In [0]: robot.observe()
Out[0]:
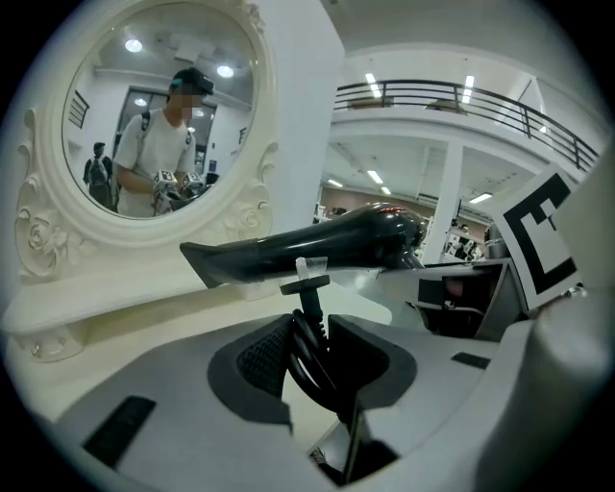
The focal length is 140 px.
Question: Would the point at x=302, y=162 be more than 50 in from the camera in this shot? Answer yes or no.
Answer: No.

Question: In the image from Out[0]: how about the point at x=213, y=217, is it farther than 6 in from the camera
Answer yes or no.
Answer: Yes.

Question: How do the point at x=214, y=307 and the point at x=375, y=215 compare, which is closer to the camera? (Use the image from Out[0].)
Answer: The point at x=375, y=215.

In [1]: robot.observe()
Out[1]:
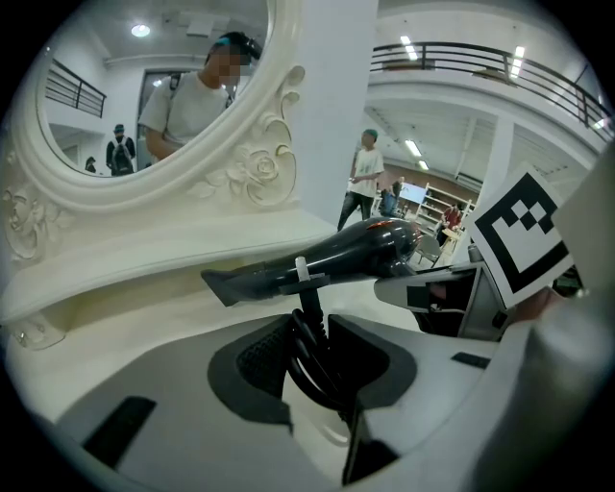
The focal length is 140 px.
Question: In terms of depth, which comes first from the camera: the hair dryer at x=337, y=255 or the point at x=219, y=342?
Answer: The point at x=219, y=342.

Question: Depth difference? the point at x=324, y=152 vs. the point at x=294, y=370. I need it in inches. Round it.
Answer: 12 in.

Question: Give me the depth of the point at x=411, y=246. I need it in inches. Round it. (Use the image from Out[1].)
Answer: 7 in.

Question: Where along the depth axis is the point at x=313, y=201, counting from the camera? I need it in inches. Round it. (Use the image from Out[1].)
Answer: 18 in.

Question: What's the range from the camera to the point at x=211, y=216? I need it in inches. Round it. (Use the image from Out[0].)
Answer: 12 in.

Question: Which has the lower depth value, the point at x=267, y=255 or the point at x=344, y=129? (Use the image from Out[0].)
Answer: The point at x=267, y=255.

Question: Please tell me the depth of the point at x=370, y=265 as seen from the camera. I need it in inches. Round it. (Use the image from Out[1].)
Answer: 6 in.

